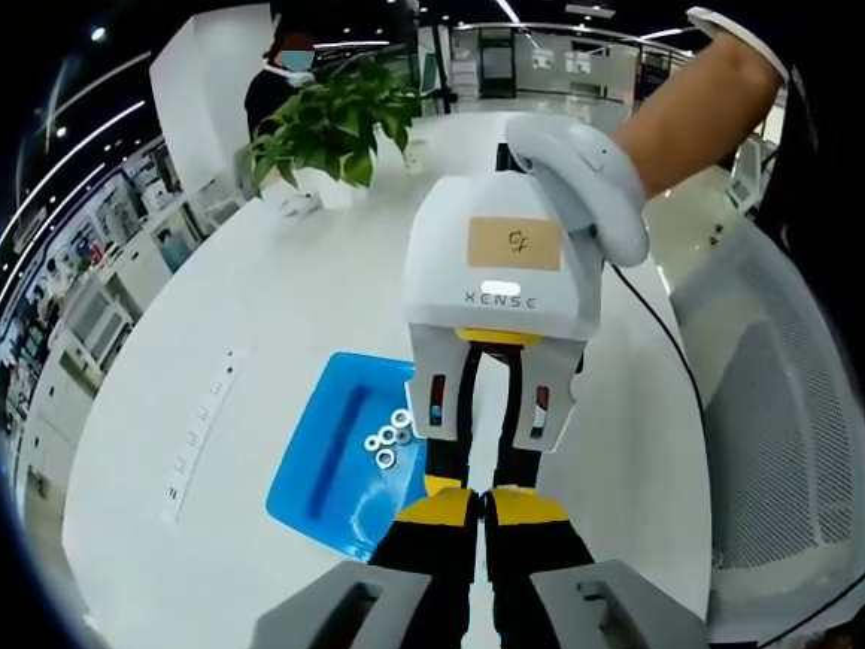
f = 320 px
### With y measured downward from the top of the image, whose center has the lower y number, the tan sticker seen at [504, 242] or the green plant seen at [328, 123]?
The green plant

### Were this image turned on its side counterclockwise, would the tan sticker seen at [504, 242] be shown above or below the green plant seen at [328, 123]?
Above

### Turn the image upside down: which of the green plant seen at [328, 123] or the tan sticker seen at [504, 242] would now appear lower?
The green plant

